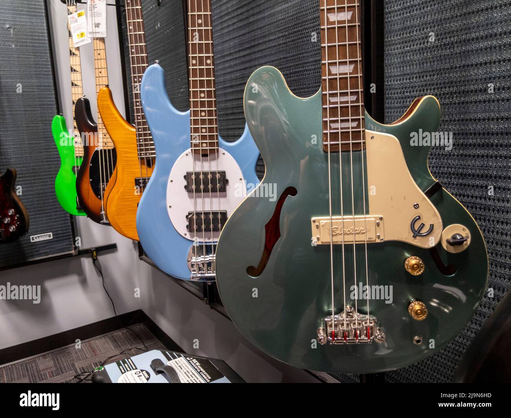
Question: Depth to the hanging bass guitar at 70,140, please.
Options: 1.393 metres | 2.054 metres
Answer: 2.054 metres

